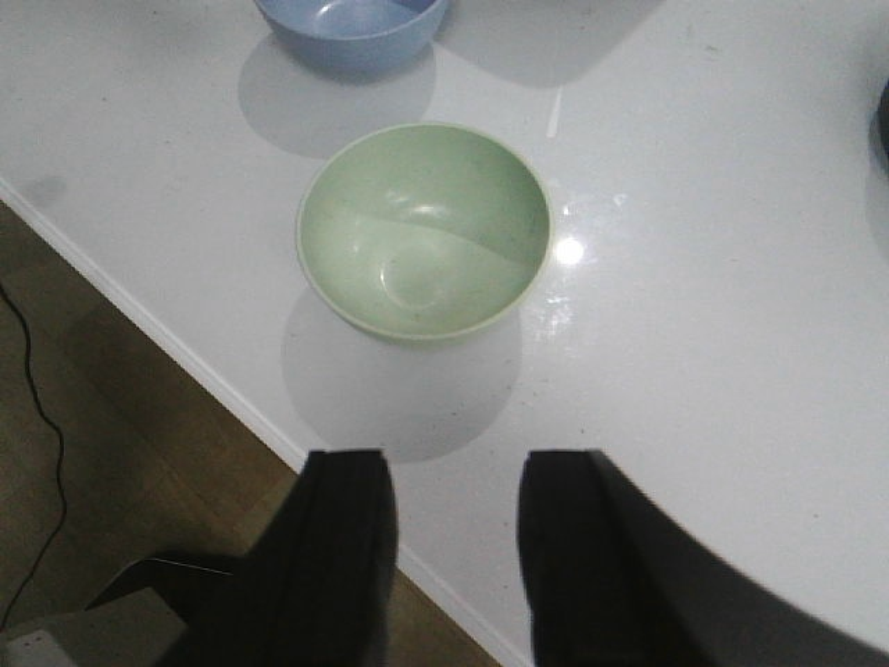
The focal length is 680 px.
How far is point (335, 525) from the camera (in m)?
0.092
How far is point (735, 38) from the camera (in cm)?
49.5
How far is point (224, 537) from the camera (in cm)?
110.0
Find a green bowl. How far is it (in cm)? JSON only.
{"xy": [424, 218], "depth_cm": 42.0}
